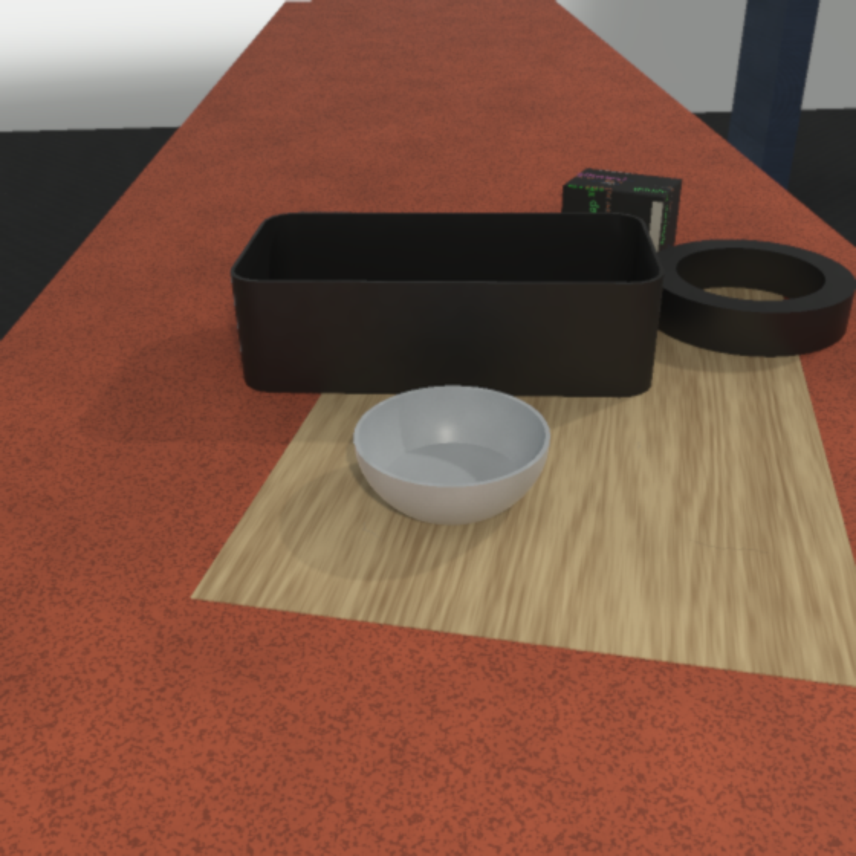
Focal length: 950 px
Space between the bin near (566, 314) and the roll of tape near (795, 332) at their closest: 0.8 cm
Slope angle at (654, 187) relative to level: 0°
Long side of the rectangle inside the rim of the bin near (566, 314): 19.2 cm
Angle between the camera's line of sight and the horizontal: 30°
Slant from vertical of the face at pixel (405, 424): 23°
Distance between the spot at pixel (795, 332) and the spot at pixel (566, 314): 12.7 cm
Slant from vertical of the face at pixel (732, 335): 0°
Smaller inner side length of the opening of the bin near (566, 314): 9.5 cm
